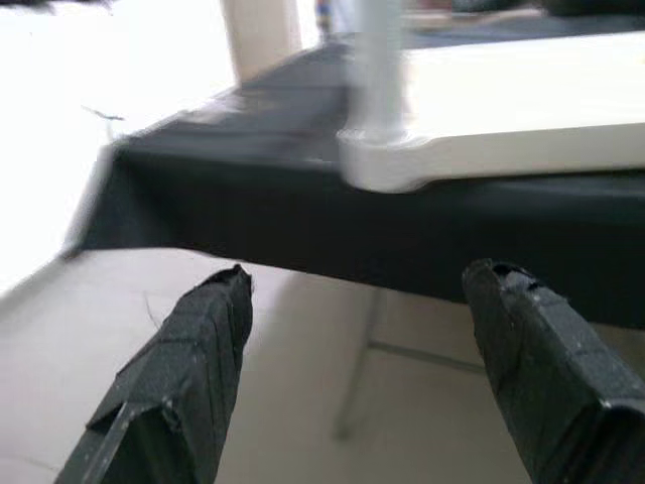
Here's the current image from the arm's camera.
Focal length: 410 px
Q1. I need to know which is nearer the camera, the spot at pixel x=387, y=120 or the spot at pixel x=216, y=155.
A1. The spot at pixel x=387, y=120.

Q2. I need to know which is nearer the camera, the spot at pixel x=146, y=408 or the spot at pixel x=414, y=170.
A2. The spot at pixel x=146, y=408.

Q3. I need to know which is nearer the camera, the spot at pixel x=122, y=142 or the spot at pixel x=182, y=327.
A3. The spot at pixel x=182, y=327.

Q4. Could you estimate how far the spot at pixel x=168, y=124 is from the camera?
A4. Approximately 46.1 cm.

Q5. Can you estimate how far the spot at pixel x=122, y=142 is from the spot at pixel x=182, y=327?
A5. Approximately 41.7 cm.

